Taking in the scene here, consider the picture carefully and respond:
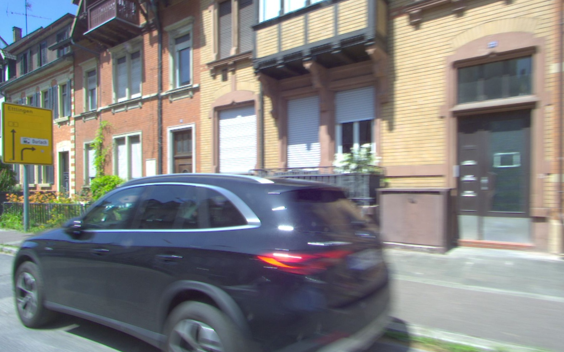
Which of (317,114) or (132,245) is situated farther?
(317,114)

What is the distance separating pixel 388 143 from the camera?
8152 millimetres

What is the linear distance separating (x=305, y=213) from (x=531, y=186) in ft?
20.3

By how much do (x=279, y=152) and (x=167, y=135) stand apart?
214 inches

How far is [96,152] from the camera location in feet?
52.5

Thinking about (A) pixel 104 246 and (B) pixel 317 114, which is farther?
(B) pixel 317 114

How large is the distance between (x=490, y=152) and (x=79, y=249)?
730cm

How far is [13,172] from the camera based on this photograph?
20521 millimetres

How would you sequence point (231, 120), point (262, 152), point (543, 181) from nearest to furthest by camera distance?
point (543, 181)
point (262, 152)
point (231, 120)

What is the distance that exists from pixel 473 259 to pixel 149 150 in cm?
1171

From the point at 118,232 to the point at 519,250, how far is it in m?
6.89

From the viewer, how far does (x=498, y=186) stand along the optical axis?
6.91 m

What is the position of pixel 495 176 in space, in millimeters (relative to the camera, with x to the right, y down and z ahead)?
(4373, 2, 6903)

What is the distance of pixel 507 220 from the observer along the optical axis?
22.3 ft

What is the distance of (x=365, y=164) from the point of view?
7.65m

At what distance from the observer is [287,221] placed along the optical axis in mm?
2409

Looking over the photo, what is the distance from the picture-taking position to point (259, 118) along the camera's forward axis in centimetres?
1061

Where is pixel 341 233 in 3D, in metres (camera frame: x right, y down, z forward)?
(0.43, 0.40, 2.50)

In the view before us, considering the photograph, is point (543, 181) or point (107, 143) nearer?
point (543, 181)

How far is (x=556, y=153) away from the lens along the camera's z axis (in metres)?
6.17

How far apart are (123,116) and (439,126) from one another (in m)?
12.6

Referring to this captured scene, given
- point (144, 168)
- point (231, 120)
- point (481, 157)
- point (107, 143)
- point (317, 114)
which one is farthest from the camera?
point (107, 143)

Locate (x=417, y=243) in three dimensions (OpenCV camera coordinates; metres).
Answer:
(2.75, 1.30, 6.85)
